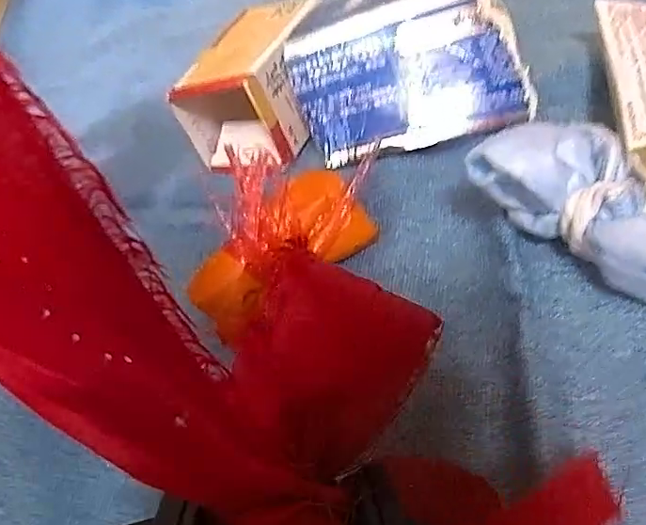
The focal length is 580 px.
estimated depth of the spot at (409, 112) - 21.5 cm
measured depth of the spot at (554, 288) - 17.0 cm
foreground pick, the spot at (525, 358) vs the spot at (406, 200) - the spot at (525, 358)
the spot at (611, 229) to the spot at (525, 358) straight line - 4.5 cm
farther of the spot at (217, 44) and the spot at (611, 229) - the spot at (217, 44)
the spot at (65, 504) range from camera - 18.1 cm
